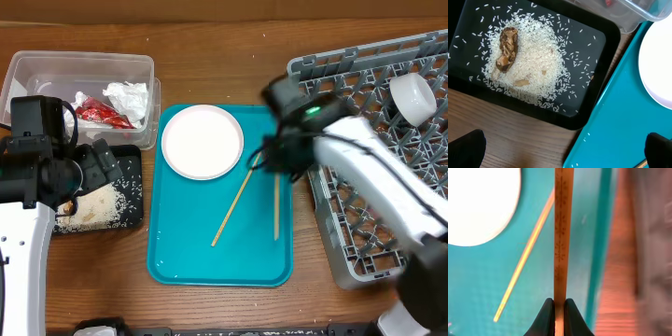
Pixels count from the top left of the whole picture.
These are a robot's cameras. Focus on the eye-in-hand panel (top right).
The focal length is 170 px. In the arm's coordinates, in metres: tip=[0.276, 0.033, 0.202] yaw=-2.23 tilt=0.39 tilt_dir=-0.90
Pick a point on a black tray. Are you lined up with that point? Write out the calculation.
Black tray: pixel (463, 35)
Going straight down, the gripper lands at: (553, 89)
Error right in the image ≈ -0.153 m
Error up in the image ≈ 0.091 m
Image right, in the arm's axes = (cos(yaw), sin(yaw)) = (cos(-2.23), sin(-2.23)) = (-0.612, -0.790)
Image up, in the arm's axes = (-sin(yaw), cos(yaw)) = (0.790, -0.612)
Move = error right · image right + error up · image up = -0.153 · (-0.612, -0.790) + 0.091 · (0.790, -0.612) = (0.166, 0.065) m
Goal = tip + move = (0.276, 0.033) + (0.166, 0.065) = (0.442, 0.098) m
Length of the move = √(0.166² + 0.065²) = 0.178 m
Lined up (within 0.02 m)? 0.178 ≥ 0.02, so no
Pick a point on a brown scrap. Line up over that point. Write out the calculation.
Brown scrap: pixel (507, 48)
Going straight down, the gripper lands at: (553, 89)
Error right in the image ≈ -0.074 m
Error up in the image ≈ 0.069 m
Image right, in the arm's axes = (cos(yaw), sin(yaw)) = (cos(-2.23), sin(-2.23)) = (-0.612, -0.790)
Image up, in the arm's axes = (-sin(yaw), cos(yaw)) = (0.790, -0.612)
Move = error right · image right + error up · image up = -0.074 · (-0.612, -0.790) + 0.069 · (0.790, -0.612) = (0.100, 0.016) m
Goal = tip + move = (0.276, 0.033) + (0.100, 0.016) = (0.376, 0.049) m
Length of the move = √(0.100² + 0.016²) = 0.101 m
Lined up before the move (within 0.02 m)? 0.101 ≥ 0.02, so no
